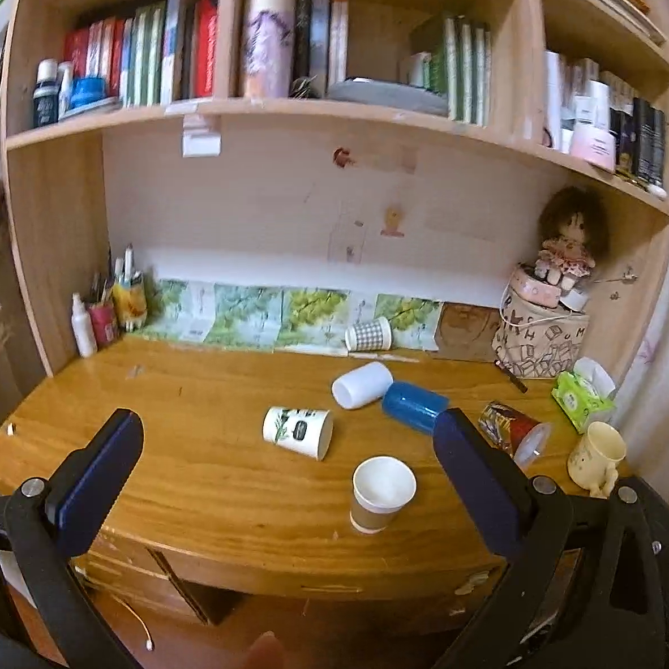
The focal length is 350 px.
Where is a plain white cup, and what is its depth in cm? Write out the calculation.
Location: (361, 384)
Opposite edges: (334, 399), (390, 373)
Size in pixels = sqrt((390 - 334)^2 + (399 - 373)^2) = 62 px
Real size ≈ 10.3 cm
Distance = focal length * real size / size in pixels = 350 * 10.3 / 62 = 58.1 cm
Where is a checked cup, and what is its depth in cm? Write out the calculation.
Location: (367, 334)
Opposite edges: (344, 339), (392, 333)
Size in pixels = sqrt((392 - 344)^2 + (339 - 333)^2) = 48 px
Real size ≈ 9.8 cm
Distance = focal length * real size / size in pixels = 350 * 9.8 / 48 = 71.5 cm
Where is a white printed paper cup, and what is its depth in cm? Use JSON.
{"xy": [298, 432], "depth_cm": 43.7}
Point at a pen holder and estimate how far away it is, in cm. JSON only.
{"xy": [117, 306], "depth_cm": 70.3}
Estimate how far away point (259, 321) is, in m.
0.792
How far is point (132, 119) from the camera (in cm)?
35.2
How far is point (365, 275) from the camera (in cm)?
71.6
